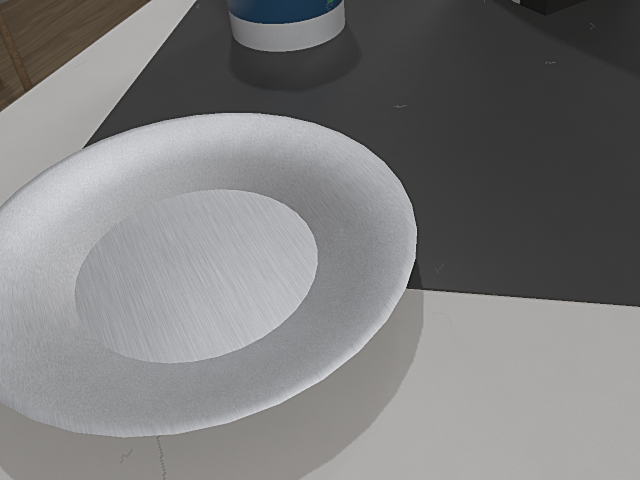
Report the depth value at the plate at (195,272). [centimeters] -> 21.6
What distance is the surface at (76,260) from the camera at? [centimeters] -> 22.3
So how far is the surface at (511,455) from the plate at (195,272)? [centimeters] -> 11.3
